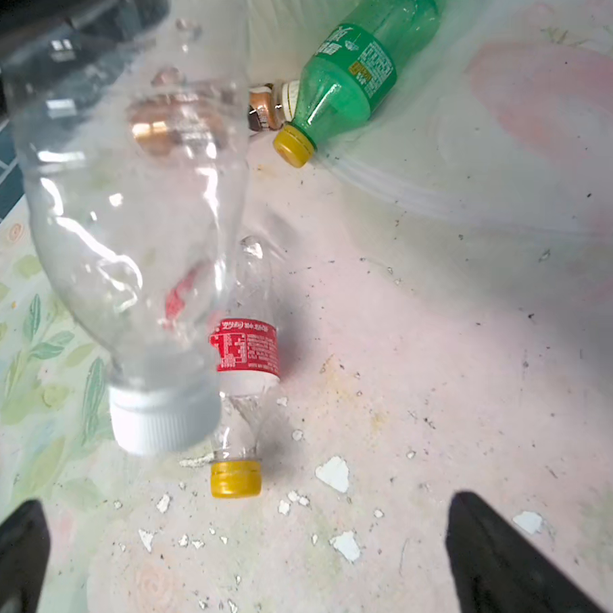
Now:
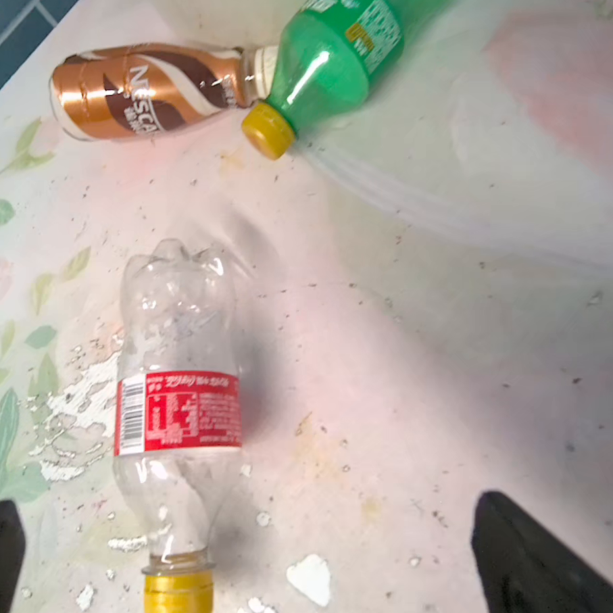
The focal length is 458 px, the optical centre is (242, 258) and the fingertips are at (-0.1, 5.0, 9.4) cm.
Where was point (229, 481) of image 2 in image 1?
[270, 407]
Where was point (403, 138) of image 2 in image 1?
[400, 146]
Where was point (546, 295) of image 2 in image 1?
[508, 255]
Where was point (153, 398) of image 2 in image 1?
[214, 337]
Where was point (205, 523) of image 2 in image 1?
[252, 440]
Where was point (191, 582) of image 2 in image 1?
[244, 466]
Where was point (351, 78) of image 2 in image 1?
[356, 102]
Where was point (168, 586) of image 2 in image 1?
[227, 468]
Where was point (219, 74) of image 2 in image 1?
[254, 105]
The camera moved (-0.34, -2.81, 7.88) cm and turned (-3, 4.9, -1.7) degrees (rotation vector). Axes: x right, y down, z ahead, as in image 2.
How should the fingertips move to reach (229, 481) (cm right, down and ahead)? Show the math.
Same point in image 1: (270, 407)
Lens distortion: small
With the camera's turn undone = (270, 407) rotated by (3, -4.9, 1.7) degrees = (227, 381)
Disparity in y = 381 - 481 = -100 px
Pixels from centre = 381 - 258 = 123 px
Depth = (focal length * move down - pixels from centre * move ahead) / disparity = (458 * (-2.81) - 123 * 7.88) / (-100) = (-1286.98 - 969.24) / (-100) = -2256.22 / (-100) = 22.6 cm
Right of the camera ≈ -0.6 cm
Down from the camera ≈ 10.3 cm
From the fingertips = (right, down, depth) - fingertips = (-0.6, 10.3, 22.6) - (-0.1, 5.0, 9.4) = (-0.5, 5.3, 13.2) cm
Would the fingertips close on that exact spot? no
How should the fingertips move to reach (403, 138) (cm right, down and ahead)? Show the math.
Same point in image 1: (400, 146)
Lens distortion: small
With the camera's turn undone = (400, 146) rotated by (3, -4.9, 1.7) degrees = (363, 128)
Disparity in x = 363 - 403 = -40 px
Pixels from centre = 363 - 242 = 121 px
Depth = (focal length * move right - pixels from centre * move ahead) / disparity = (458 * (-0.34) - 121 * 7.88) / (-40) = (-155.72 - 953.48) / (-40) = -1109.2 / (-40) = 27.7 cm
Right of the camera ≈ 9.8 cm
Down from the camera ≈ -6.8 cm
From the fingertips = (right, down, depth) - fingertips = (9.8, -6.8, 27.7) - (-0.1, 5.0, 9.4) = (9.9, -11.8, 18.3) cm
Would the fingertips close on that exact spot? no
